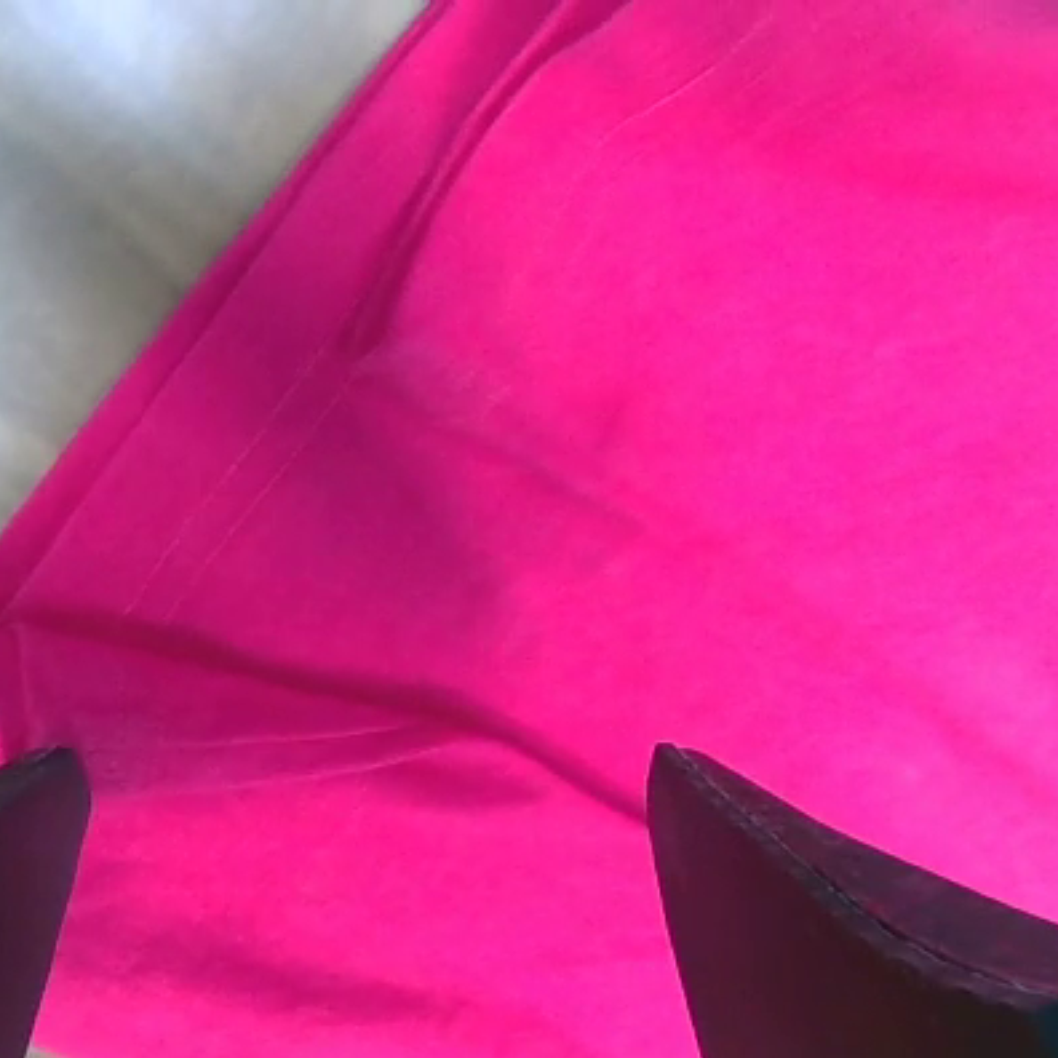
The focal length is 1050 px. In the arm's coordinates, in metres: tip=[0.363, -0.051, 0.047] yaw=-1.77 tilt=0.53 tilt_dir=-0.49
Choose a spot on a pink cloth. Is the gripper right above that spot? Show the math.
Pink cloth: pixel (746, 380)
Where the gripper would land: (338, 679)
Offset right in the picture ≈ 0.068 m
Offset up in the picture ≈ 0.049 m
Picture right, in the arm's axes = (cos(yaw), sin(yaw)) = (cos(-1.77), sin(-1.77)) = (-0.198, -0.980)
Picture up, in the arm's axes = (-sin(yaw), cos(yaw)) = (0.980, -0.198)
Move = offset right × picture right + offset up × picture up = 0.068 × (-0.198, -0.980) + 0.049 × (0.980, -0.198) = (0.035, -0.076) m
New position = tip + move = (0.363, -0.051) + (0.035, -0.076) = (0.398, -0.127) m
Length of the move = √(0.035² + (-0.076)²) = 0.084 m
Lined up (within 0.02 m)? 0.084 ≥ 0.02, so no
